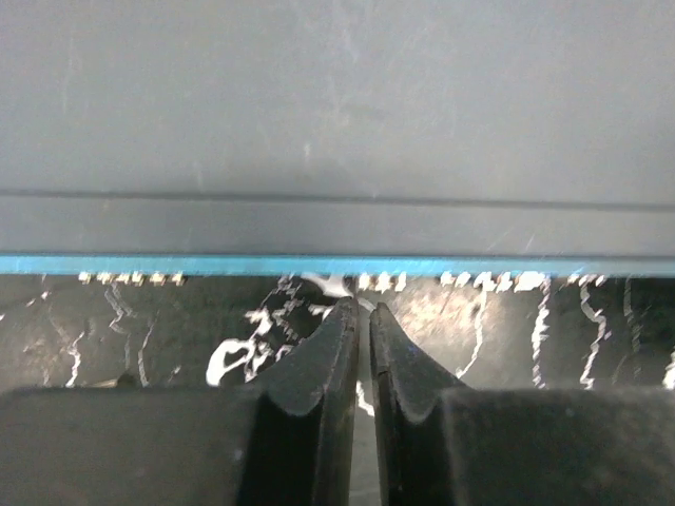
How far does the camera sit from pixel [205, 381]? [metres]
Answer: 0.176 metres.
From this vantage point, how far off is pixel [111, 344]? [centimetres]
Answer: 17.3 centimetres.
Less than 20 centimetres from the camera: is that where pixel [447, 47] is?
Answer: Yep.
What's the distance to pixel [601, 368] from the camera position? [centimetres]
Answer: 18.5 centimetres.
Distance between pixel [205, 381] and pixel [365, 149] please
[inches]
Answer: 4.3 inches.
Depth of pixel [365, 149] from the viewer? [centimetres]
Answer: 12.6 centimetres.
